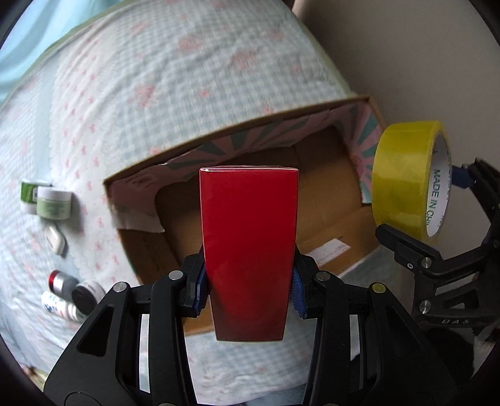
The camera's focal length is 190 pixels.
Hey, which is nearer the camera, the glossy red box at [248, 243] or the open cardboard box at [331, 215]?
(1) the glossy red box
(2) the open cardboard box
1
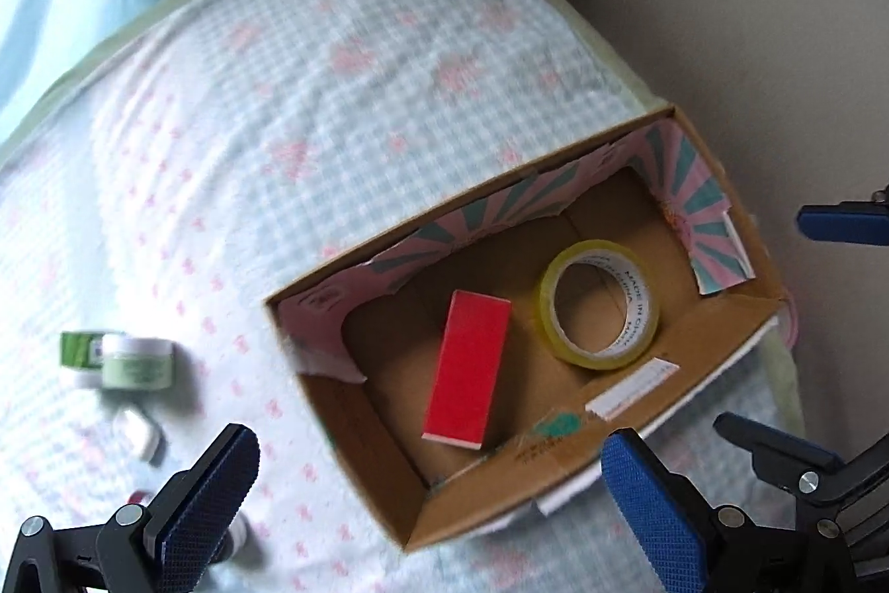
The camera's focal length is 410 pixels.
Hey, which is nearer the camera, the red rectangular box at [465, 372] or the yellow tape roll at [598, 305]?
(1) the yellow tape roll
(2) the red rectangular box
2
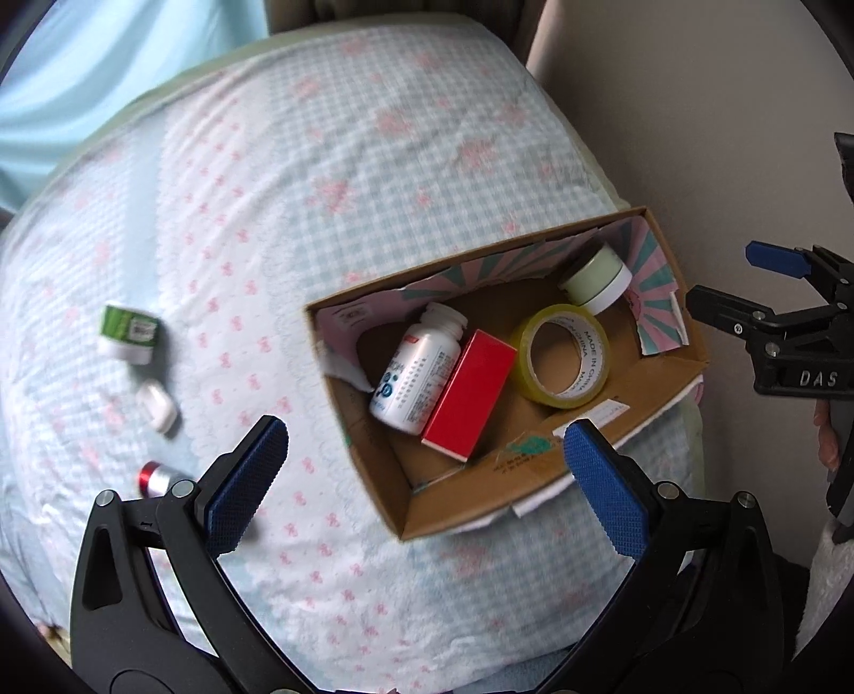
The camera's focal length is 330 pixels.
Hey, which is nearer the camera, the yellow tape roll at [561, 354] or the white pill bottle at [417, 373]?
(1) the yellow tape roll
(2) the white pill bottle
2
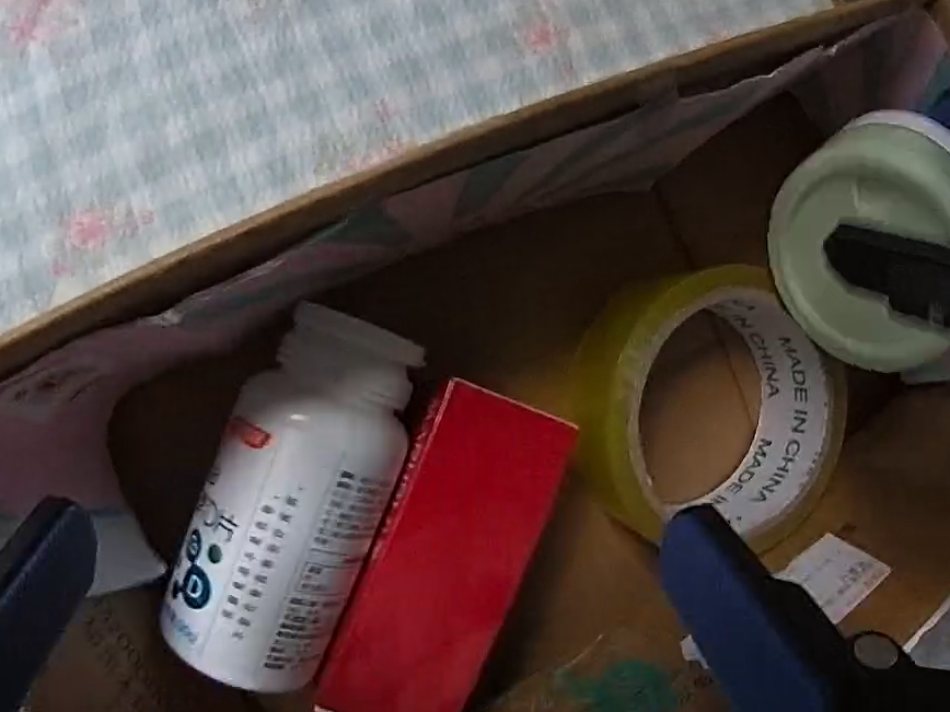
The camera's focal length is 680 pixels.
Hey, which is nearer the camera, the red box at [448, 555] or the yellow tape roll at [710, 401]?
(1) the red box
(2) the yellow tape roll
1
